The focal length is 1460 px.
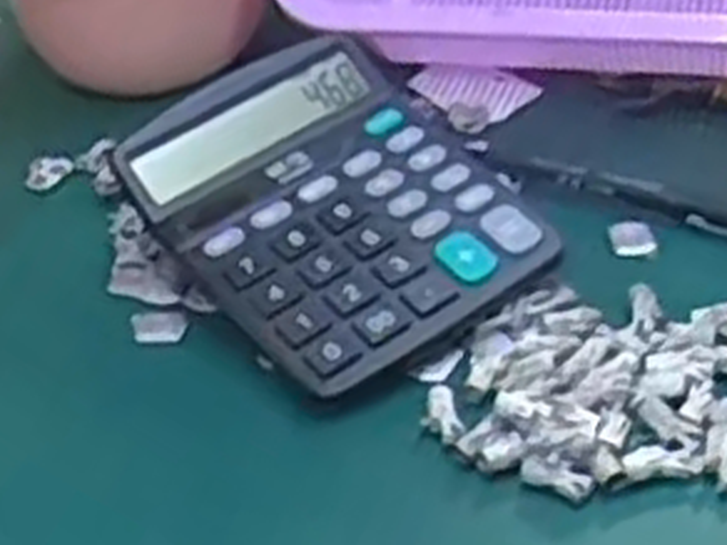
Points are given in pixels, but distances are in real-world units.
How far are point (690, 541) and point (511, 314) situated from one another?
113 millimetres

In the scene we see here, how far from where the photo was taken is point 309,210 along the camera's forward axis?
55.3 centimetres

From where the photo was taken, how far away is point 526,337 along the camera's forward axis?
523mm

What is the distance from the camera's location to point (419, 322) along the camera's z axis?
518mm

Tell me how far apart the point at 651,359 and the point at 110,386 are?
0.19 metres

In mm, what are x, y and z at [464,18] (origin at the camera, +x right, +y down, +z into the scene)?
(41, -105, 595)

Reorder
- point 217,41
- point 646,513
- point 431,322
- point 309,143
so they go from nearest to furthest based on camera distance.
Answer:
1. point 646,513
2. point 431,322
3. point 309,143
4. point 217,41

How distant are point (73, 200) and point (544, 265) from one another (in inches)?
8.41

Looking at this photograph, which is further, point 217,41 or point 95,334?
point 217,41

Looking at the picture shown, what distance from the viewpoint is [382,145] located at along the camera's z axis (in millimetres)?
576

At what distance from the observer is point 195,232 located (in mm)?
549

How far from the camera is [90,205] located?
621 mm

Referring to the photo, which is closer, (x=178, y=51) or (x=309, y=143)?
(x=309, y=143)

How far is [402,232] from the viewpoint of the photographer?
54.3cm

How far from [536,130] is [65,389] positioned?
237 mm

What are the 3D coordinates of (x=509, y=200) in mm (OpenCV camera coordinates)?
(55, -28, 555)

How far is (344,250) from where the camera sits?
0.54 meters

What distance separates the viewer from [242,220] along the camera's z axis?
55.1 centimetres

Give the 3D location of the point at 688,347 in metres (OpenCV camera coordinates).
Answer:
(0.113, 0.026, 0.508)

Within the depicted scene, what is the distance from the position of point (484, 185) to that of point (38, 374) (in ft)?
0.60

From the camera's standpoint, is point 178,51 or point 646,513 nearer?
point 646,513

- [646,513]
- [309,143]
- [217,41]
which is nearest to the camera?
[646,513]

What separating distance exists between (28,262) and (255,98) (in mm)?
114
